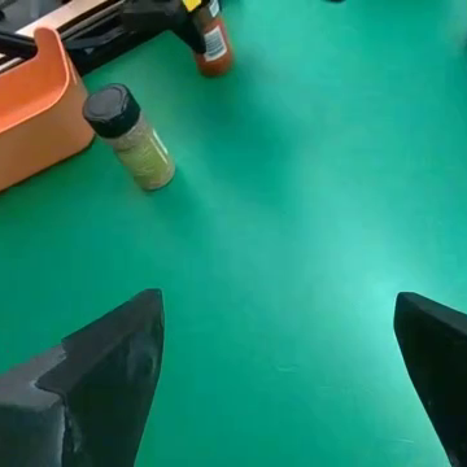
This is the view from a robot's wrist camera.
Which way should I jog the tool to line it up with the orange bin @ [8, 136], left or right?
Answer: left
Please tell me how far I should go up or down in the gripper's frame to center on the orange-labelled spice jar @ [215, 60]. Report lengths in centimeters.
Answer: up 7.5
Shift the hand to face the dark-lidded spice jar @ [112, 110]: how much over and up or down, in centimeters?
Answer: left 11.8, up 3.0
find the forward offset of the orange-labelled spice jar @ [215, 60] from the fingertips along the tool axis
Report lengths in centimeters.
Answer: 41.5
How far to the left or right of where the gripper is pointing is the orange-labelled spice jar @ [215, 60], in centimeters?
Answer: left 4.0
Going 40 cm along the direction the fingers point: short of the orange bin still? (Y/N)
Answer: N
